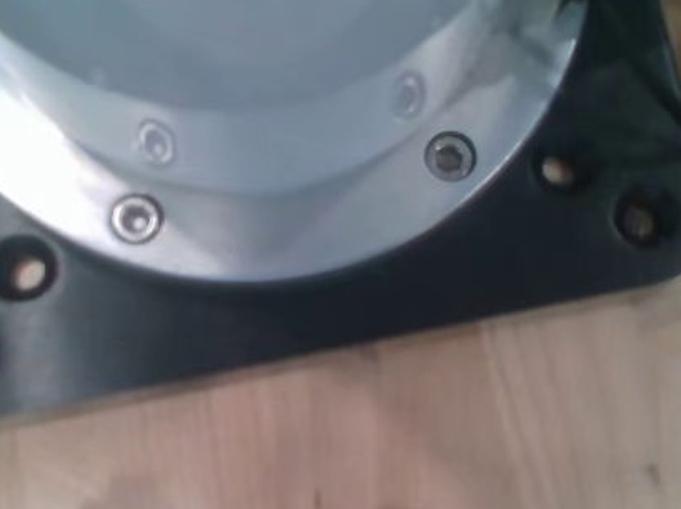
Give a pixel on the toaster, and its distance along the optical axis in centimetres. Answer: toaster not found
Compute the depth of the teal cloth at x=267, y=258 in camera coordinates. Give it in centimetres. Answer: teal cloth not found
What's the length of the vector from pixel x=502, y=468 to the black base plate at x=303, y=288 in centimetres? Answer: 4.9
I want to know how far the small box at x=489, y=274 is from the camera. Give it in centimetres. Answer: not in this picture
